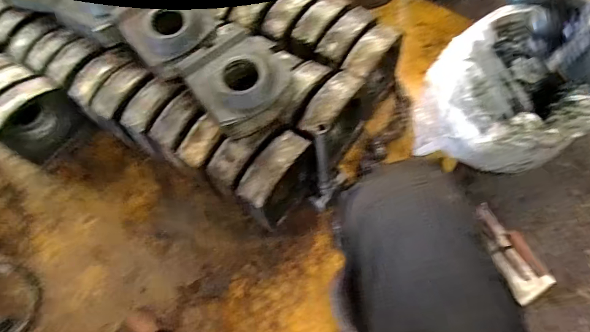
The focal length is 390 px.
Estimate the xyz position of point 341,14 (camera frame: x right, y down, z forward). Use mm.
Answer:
(106, -342, 872)

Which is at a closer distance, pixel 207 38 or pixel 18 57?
pixel 207 38

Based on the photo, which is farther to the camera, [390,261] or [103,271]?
[103,271]

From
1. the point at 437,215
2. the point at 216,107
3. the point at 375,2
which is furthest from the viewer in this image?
the point at 375,2

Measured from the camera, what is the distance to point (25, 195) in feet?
3.083

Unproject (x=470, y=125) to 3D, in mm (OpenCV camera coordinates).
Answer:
(350, -81, 771)

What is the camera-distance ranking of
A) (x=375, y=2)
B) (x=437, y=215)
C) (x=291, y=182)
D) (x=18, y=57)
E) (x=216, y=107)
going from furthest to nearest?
1. (x=375, y=2)
2. (x=18, y=57)
3. (x=291, y=182)
4. (x=216, y=107)
5. (x=437, y=215)

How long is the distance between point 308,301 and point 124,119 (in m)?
0.525

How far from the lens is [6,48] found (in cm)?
92.7

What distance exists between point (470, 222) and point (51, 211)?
92.7 centimetres

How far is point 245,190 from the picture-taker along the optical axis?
70.1 centimetres

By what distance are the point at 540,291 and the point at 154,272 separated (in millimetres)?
774

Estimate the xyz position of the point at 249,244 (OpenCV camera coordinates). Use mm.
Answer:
(-100, 171, 844)

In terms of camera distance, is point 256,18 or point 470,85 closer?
point 470,85

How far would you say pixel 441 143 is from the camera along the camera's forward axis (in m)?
0.839

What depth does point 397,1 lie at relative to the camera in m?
1.201

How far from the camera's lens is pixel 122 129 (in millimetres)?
852

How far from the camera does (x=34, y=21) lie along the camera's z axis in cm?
96.5

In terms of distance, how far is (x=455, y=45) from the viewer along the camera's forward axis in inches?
33.47

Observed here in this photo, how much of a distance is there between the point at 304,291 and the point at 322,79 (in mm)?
437

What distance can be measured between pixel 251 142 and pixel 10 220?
636 millimetres

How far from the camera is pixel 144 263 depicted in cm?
83.3

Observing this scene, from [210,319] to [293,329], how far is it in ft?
0.554
